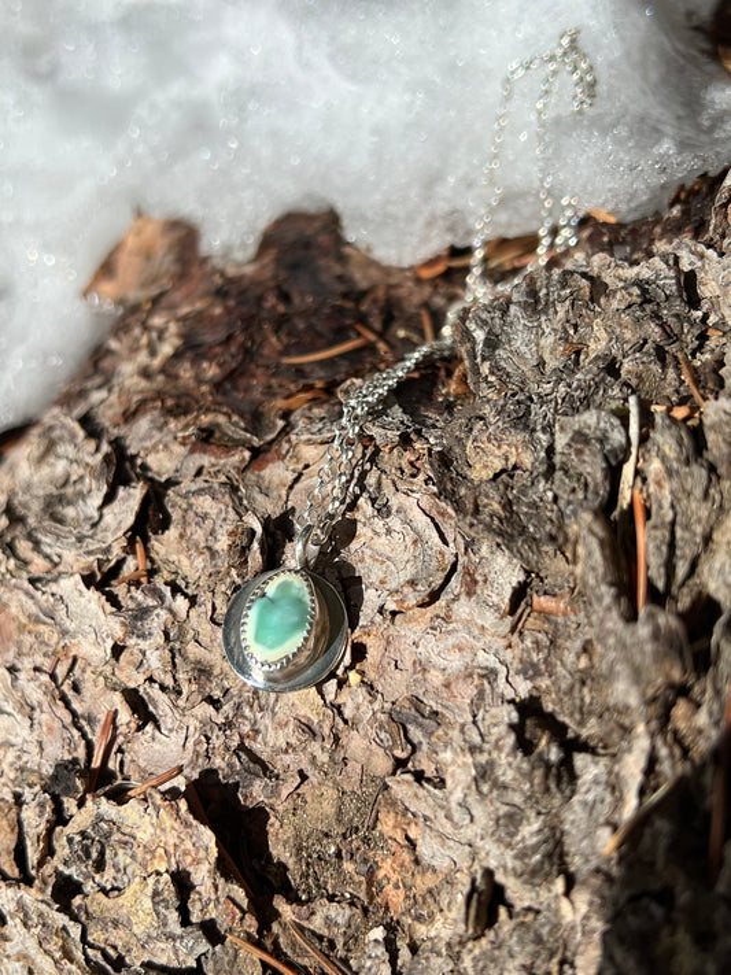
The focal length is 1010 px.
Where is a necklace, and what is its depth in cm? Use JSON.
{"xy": [299, 595], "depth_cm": 16.4}
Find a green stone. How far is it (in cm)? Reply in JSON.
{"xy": [279, 619], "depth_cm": 16.3}
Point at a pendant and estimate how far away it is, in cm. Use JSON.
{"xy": [285, 630], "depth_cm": 16.2}
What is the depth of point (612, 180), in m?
0.186
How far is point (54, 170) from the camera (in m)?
0.168
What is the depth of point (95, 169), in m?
0.169
